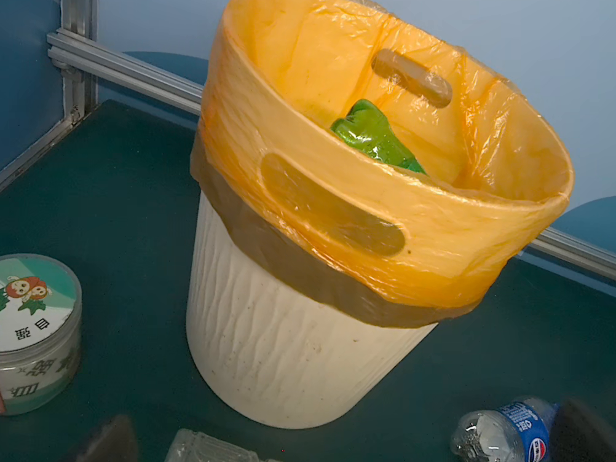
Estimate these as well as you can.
If the blue-capped bottle near (501, 438) were moved slightly rightward in the frame, would it get farther from the green bottle near (366, 131) in the image?
(A) yes
(B) no
A
With the camera looking straight north, which compass direction, east or west, leads from the green bottle near (366, 131) toward the blue-capped bottle near (501, 438)?
(A) east
(B) west
A
Which has less clearance from the photo's top edge, the blue-capped bottle near (501, 438) or the green bottle near (366, 131)?
(A) the blue-capped bottle
(B) the green bottle
B
